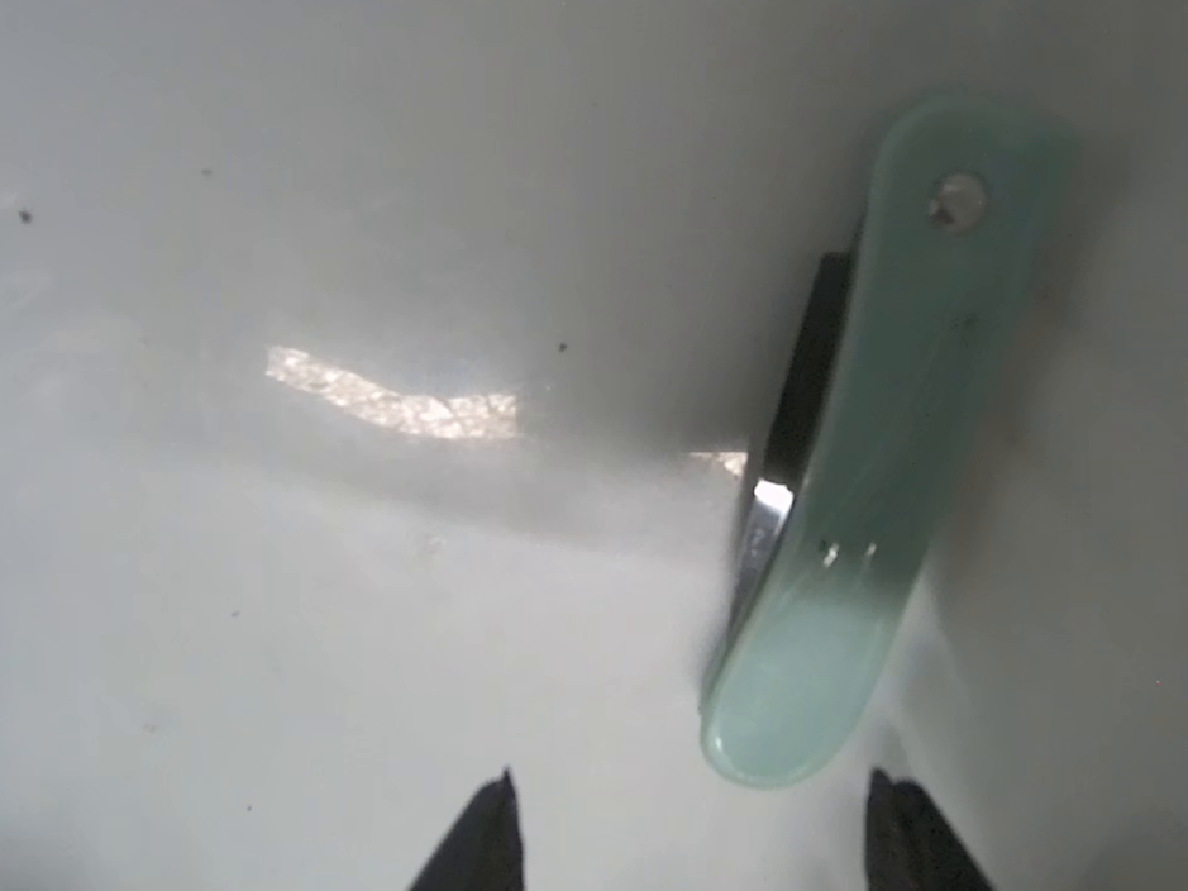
Determine the physical width of the mint-green folding fruit knife at column 912, row 305. [cm] No need to be exact. Spell it out.
Two centimetres.
Give me a length estimate for the mint-green folding fruit knife at column 912, row 305. [cm] No need to be exact. Spell it out.
Nine centimetres.
Could you estimate how far the mint-green folding fruit knife at column 912, row 305 is from the camera? [cm] No need to be exact. Spell it out.
Ten centimetres.
